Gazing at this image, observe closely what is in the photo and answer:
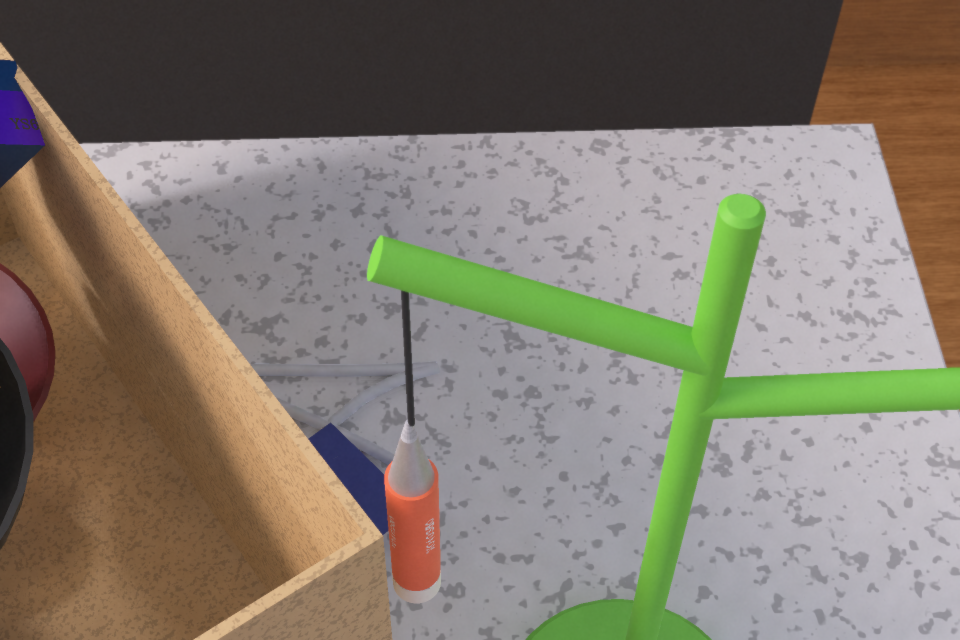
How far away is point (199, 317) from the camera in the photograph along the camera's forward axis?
1.742 feet

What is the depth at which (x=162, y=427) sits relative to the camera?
2.397 ft

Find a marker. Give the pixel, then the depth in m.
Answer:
[413, 520], 0.502 m

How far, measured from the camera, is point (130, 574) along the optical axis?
0.71 m

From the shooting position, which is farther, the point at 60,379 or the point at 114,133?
the point at 114,133

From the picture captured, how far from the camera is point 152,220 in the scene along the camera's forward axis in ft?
2.79

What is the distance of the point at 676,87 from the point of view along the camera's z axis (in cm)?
105.8

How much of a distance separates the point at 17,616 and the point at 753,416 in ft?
1.35

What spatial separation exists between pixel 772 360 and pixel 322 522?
1.160 ft

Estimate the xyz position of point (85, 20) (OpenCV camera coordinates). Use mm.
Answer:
(-272, -207, 982)

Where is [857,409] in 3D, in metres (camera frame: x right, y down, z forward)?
(0.117, 0.028, 0.442)

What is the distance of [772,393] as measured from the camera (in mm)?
443

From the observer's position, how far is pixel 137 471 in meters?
0.74

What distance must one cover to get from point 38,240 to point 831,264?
0.45 m

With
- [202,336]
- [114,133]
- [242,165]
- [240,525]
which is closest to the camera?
[202,336]

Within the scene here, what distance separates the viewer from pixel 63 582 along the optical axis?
2.306ft

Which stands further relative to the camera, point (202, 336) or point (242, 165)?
point (242, 165)

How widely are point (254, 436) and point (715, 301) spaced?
219 millimetres
